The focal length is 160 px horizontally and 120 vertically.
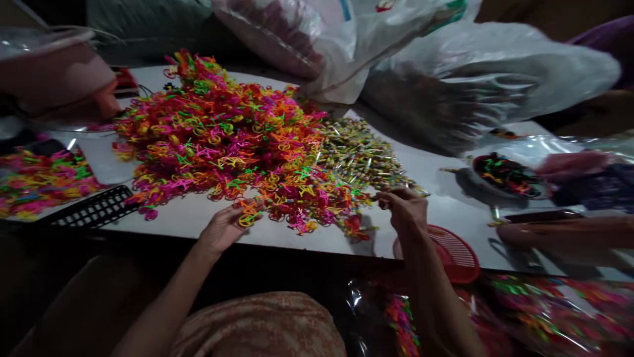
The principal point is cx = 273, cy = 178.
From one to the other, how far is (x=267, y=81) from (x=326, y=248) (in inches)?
38.42

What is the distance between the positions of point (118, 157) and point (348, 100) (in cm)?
82.9

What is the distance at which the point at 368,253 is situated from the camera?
358mm

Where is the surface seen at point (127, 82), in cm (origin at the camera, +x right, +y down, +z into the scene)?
(-58.4, -50.9, 62.9)

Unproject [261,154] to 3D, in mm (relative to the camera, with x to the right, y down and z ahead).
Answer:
(-36, -91, 443)

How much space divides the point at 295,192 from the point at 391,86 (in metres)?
0.659

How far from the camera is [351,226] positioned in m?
0.383

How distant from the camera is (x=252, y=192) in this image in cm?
43.4

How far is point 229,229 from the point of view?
0.294 m

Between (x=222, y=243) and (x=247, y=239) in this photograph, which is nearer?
(x=222, y=243)

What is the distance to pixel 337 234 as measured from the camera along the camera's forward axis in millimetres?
380

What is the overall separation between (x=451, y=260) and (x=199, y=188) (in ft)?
2.128

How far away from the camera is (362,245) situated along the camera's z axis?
36.4cm

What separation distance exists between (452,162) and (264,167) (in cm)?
68.2

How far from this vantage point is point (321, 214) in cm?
38.8

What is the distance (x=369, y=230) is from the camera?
1.257ft

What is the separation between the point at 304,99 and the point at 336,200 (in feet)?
2.082

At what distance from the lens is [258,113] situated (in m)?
0.403

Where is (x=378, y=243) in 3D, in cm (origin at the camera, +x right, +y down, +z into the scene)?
(25.0, 20.6, 37.7)
